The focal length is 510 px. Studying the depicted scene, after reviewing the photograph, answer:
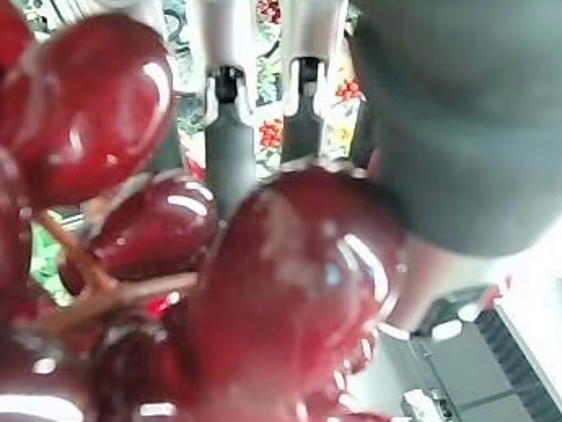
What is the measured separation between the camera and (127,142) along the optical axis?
8.1 cm

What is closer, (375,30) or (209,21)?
(375,30)

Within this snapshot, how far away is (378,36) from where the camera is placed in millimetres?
73

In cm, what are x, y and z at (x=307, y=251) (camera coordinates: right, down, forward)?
(0.4, 0.6, 7.1)

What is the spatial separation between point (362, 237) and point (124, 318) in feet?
0.14

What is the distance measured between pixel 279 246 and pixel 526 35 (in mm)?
39

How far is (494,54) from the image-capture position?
6.3 cm

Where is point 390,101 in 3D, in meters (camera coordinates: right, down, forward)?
(0.016, -0.015, 0.075)

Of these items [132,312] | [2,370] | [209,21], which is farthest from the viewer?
[209,21]

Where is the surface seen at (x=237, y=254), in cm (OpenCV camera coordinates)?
(-0.7, 0.7, 7.6)

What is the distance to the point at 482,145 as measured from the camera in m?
0.07

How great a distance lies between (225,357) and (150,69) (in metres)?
0.05

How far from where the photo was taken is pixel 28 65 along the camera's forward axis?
0.08 meters

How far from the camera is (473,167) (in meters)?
0.07

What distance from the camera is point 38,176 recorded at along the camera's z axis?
78mm

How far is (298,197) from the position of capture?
0.08m

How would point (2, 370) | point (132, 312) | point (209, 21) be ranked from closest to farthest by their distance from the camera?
point (2, 370) < point (132, 312) < point (209, 21)

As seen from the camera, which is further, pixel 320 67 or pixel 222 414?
pixel 320 67

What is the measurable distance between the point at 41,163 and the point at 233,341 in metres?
0.04

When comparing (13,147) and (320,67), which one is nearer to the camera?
(13,147)

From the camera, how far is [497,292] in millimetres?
98
